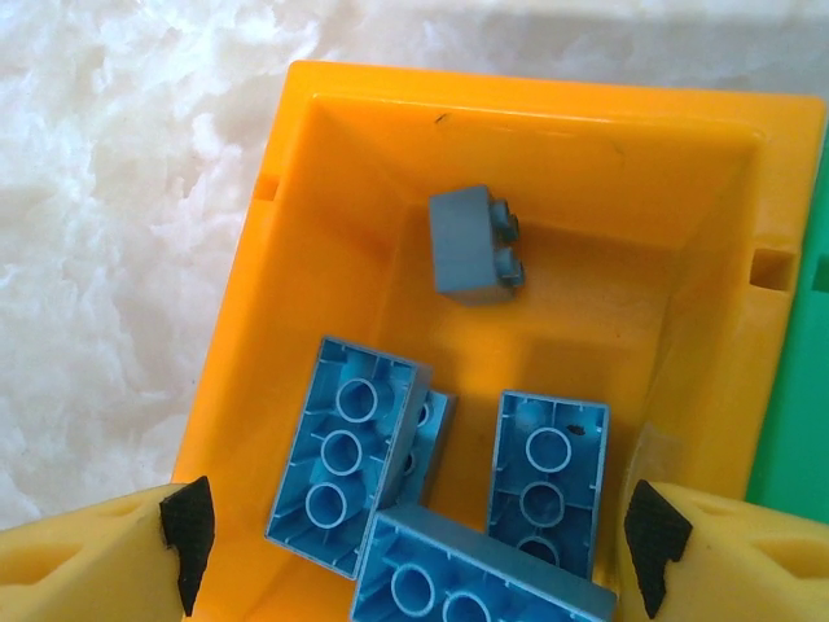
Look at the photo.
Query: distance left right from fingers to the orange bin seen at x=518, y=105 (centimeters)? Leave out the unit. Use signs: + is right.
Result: +2.3
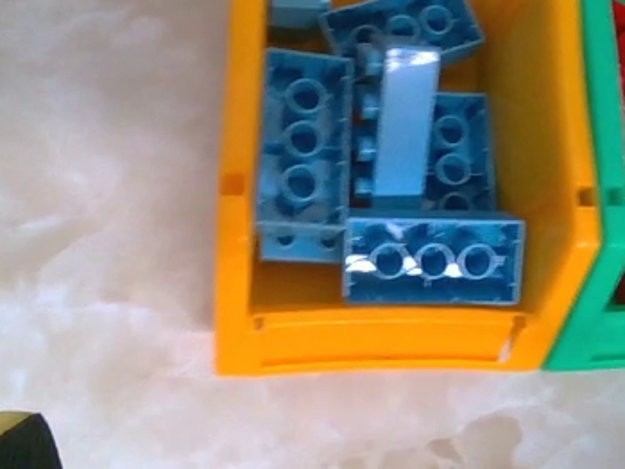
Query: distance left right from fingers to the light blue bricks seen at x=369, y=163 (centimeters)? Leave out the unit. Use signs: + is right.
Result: -1.1
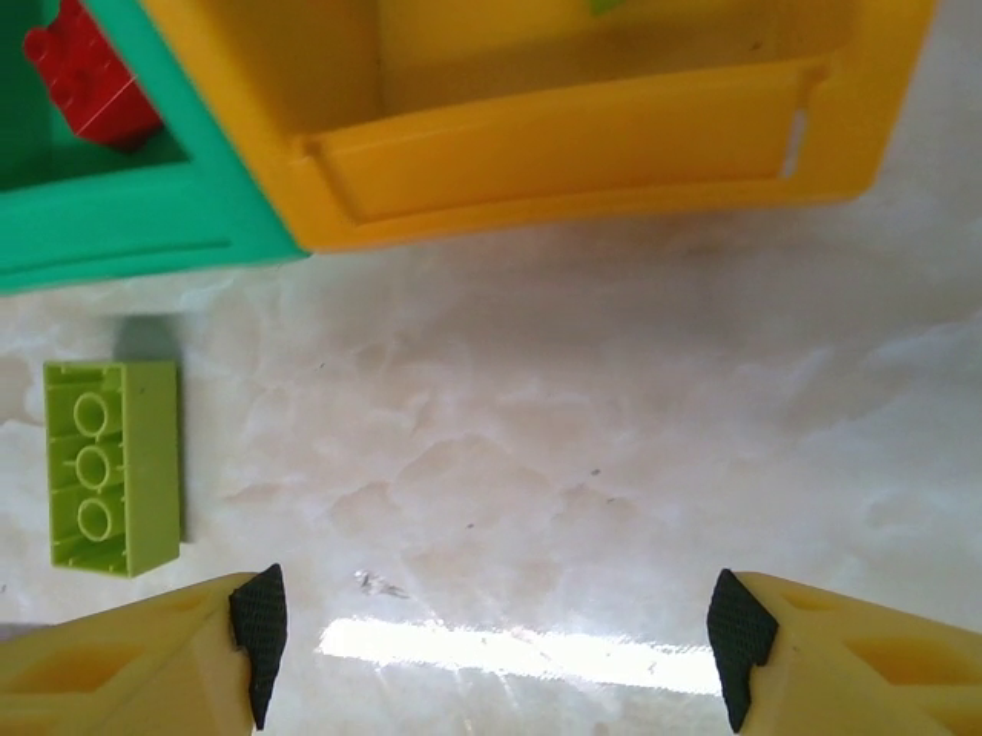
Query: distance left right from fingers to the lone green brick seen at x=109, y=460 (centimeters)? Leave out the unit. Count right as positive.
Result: -11.4
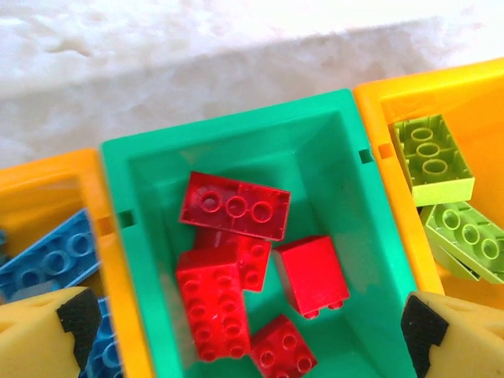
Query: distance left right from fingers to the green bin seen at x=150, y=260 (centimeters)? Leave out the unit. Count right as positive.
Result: -4.1
